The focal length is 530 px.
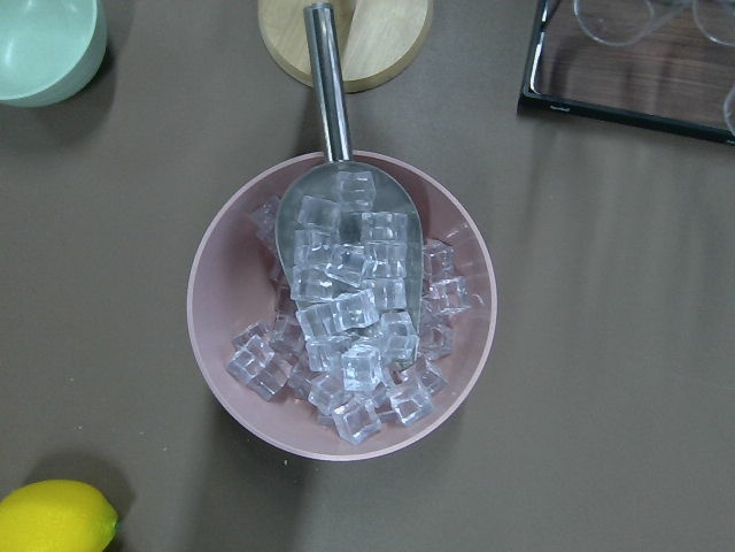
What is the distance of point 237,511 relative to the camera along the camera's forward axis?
1.362 feet

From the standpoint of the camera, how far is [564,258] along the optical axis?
0.427 m

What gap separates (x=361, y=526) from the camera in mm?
411

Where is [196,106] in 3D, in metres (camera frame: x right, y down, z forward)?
(-0.147, -0.143, 0.453)

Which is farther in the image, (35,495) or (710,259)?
(710,259)

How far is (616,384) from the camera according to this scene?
16.34 inches

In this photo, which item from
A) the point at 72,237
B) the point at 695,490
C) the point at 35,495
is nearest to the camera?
the point at 35,495

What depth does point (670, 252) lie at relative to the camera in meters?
0.425

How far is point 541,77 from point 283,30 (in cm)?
21.8

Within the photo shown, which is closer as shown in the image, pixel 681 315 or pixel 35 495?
pixel 35 495

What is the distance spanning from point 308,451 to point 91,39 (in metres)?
0.351

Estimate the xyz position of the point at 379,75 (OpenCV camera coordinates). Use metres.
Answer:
(0.009, -0.165, 0.441)

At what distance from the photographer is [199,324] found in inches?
13.50

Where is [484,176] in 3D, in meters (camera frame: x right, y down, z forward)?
(0.095, -0.080, 0.437)

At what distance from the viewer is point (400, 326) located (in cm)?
34.3

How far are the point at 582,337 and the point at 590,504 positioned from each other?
4.99 inches

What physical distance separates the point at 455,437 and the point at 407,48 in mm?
317

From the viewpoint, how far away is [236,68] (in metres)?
0.456

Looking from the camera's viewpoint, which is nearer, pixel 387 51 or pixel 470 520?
pixel 470 520

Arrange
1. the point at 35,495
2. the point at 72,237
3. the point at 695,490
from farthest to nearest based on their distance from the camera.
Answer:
the point at 72,237 → the point at 695,490 → the point at 35,495

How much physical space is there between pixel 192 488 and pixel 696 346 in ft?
1.350

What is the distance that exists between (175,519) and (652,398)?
1.263ft

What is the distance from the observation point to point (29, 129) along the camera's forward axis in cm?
45.7
